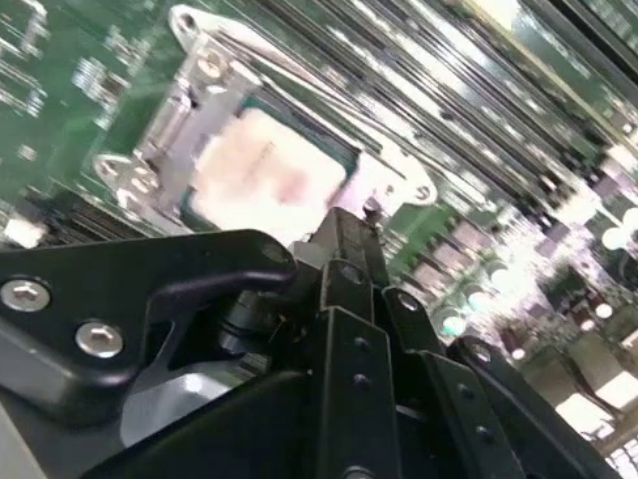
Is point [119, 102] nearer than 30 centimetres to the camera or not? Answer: Yep.
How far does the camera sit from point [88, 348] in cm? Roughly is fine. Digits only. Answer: 7
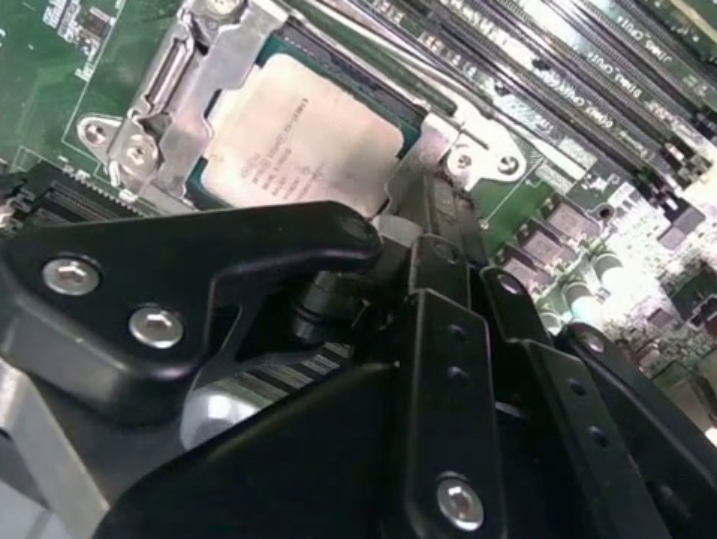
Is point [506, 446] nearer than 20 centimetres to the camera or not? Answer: Yep.
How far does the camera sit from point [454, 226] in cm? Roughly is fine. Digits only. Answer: 14
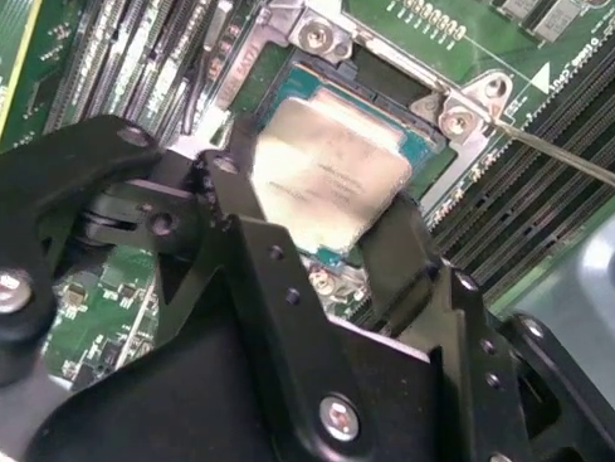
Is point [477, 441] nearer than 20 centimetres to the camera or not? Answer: Yep.
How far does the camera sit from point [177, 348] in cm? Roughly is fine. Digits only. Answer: 7
